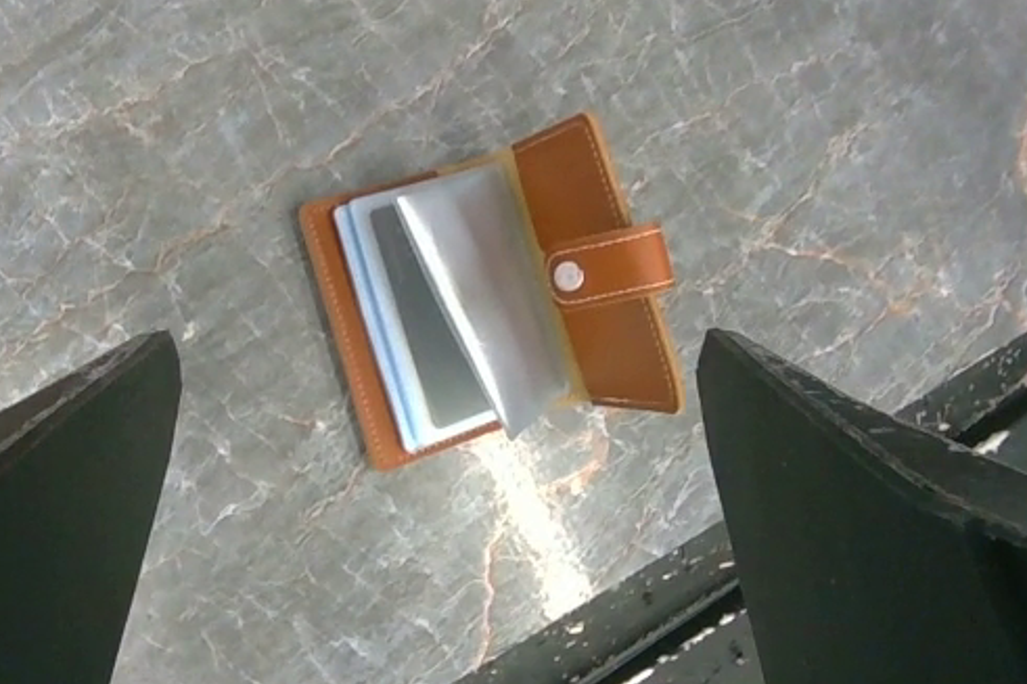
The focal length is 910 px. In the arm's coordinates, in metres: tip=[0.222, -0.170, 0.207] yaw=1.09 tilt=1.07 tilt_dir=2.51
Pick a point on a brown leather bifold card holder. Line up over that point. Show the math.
Brown leather bifold card holder: at (561, 249)
Going straight down, the gripper lands at: (306, 376)
Offset right in the image ~ 0.084 m
Offset up in the image ~ 0.043 m
Image right, in the arm's axes = (cos(yaw), sin(yaw)) = (cos(1.09), sin(1.09)) = (0.462, 0.887)
Image up, in the arm's axes = (-sin(yaw), cos(yaw)) = (-0.887, 0.462)
Move = offset right * image right + offset up * image up = 0.084 * (0.462, 0.887) + 0.043 * (-0.887, 0.462) = (0.001, 0.094) m
Goal = tip + move = (0.222, -0.170) + (0.001, 0.094) = (0.223, -0.076) m
Length of the move = sqrt(0.001**2 + 0.094**2) = 0.094 m
Lined up before the move (within 0.02 m)? 0.094 >= 0.02, so no
